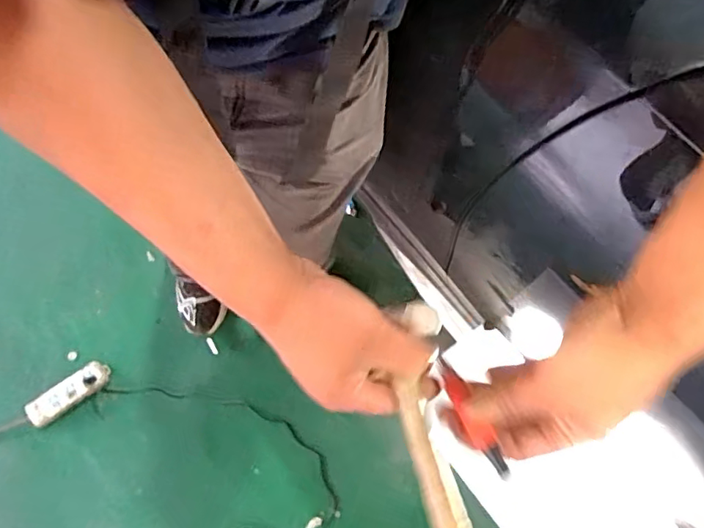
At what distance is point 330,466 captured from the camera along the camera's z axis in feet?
3.844

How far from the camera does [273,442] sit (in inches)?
46.64

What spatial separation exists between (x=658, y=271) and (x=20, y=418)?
4.171ft

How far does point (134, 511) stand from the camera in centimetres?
115.3

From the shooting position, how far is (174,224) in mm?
306

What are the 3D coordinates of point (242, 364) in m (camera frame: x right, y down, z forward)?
(-0.248, 0.228, 1.223)

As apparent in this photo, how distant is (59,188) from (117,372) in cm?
45.9

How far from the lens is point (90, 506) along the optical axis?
1150 mm

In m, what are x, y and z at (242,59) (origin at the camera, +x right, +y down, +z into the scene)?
(-0.087, -0.162, 0.429)

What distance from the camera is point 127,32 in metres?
0.299

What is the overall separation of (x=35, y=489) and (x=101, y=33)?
46.71 inches

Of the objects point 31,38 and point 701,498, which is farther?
point 701,498

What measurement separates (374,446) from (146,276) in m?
0.656

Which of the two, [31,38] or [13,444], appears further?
[13,444]

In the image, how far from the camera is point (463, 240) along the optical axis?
0.700 metres

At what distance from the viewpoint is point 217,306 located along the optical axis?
1.189 metres

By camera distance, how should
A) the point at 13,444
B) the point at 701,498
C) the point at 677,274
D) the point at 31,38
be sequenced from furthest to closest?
the point at 13,444 → the point at 701,498 → the point at 677,274 → the point at 31,38

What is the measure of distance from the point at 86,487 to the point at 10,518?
172 millimetres

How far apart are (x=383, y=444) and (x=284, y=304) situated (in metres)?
0.975

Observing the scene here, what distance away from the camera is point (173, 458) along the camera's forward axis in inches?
45.77

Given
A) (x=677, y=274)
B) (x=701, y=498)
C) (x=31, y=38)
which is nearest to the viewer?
(x=31, y=38)

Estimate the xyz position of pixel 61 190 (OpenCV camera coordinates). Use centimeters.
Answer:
(-68.5, -17.4, 127.6)

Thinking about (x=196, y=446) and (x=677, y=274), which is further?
(x=196, y=446)
